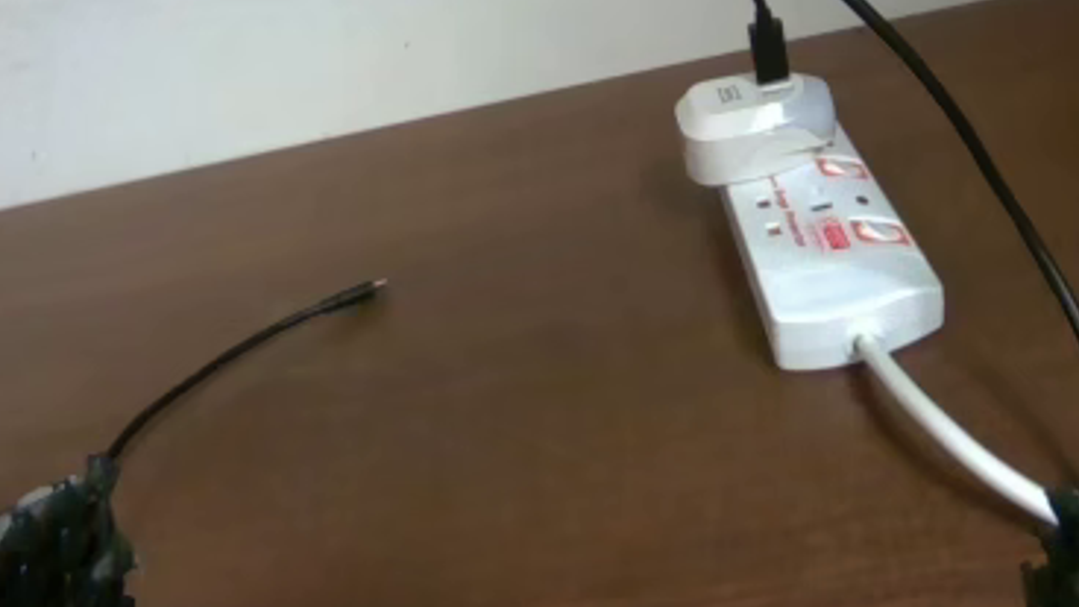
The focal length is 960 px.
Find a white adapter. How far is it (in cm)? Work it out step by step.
Location: (757, 127)
Edge pixels: (683, 139), (833, 109)
Size in pixels = sqrt((833 - 683)**2 + (139 - 109)**2) = 153 px
Real size ~ 6.9 cm
Distance from the camera = focal length * real size / size in pixels = 960 * 6.9 / 153 = 43.3 cm
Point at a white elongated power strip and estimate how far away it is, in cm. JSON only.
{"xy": [842, 277], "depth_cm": 35.4}
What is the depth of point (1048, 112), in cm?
47.6
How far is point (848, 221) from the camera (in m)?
0.383
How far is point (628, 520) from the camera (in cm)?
30.8
